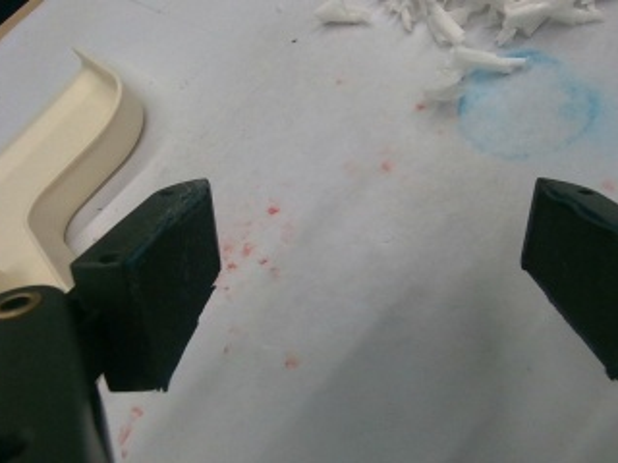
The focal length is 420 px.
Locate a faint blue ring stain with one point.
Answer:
(530,107)

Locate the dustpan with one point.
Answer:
(28, 193)

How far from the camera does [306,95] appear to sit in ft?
0.609

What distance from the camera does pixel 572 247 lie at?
0.079 m

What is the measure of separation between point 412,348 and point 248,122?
12.5 cm

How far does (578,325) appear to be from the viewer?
3.11 inches

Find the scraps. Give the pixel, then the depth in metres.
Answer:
(439, 20), 0.169 metres

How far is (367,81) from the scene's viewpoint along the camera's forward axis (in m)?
0.175

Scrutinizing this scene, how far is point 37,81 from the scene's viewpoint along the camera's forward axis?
297 mm

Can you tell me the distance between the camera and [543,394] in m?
0.100

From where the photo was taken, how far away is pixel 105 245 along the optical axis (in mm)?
79

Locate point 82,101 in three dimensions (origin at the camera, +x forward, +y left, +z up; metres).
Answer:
(0.254, 0.130, 0.075)

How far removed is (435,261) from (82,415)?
10.1cm

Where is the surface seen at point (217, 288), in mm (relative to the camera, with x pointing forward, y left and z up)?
(156, 33, -21)

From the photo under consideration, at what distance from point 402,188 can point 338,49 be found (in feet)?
0.280

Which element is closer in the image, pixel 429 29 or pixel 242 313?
pixel 242 313

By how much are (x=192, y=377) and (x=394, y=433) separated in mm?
70

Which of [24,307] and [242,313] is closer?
[24,307]

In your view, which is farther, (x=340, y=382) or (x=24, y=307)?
(x=340, y=382)

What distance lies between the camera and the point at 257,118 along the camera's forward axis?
19.1 centimetres
